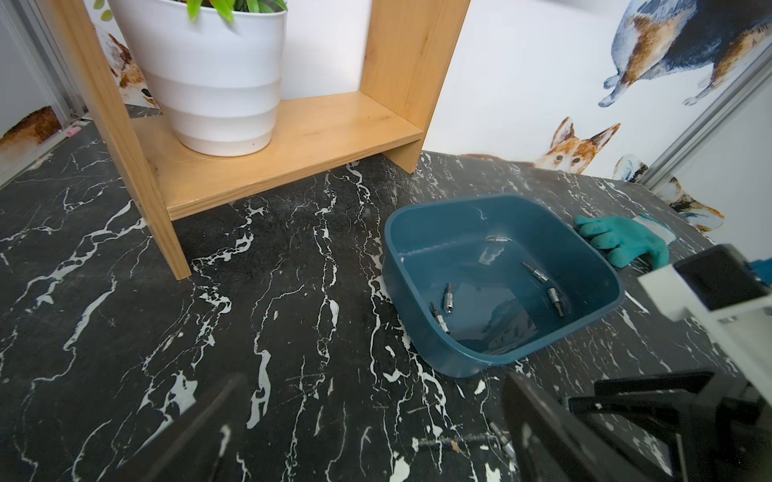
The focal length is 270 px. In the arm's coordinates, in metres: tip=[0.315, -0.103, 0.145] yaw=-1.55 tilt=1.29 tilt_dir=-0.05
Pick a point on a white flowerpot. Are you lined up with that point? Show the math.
White flowerpot: at (210, 62)
Going straight down, the gripper lands at: (334, 462)
Gap right in the picture ≈ -0.131 m
Gap up in the picture ≈ 0.191 m
Picture right, in the arm's axes = (cos(yaw), sin(yaw)) = (cos(-1.55), sin(-1.55)) = (0.021, -1.000)
Picture up, in the arm's axes = (-sin(yaw), cos(yaw)) = (1.000, 0.021)
Move = gap right × picture right + gap up × picture up = -0.131 × (0.021, -1.000) + 0.191 × (1.000, 0.021) = (0.188, 0.135) m
Goal = tip + move = (0.315, -0.103) + (0.188, 0.135) = (0.503, 0.032) m
Distance to move = √(0.188² + 0.135²) = 0.231 m
Lined up (within 0.02 m)? 0.231 ≥ 0.02, so no
